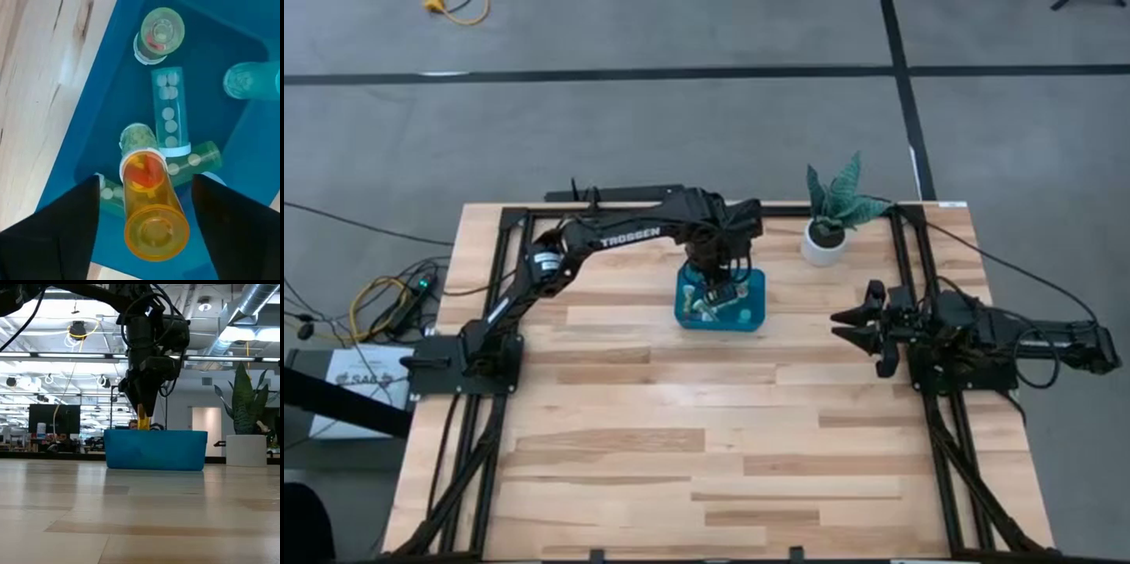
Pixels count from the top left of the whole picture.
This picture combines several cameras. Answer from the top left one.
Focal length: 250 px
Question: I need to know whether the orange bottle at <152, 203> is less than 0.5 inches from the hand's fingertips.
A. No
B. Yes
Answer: A.

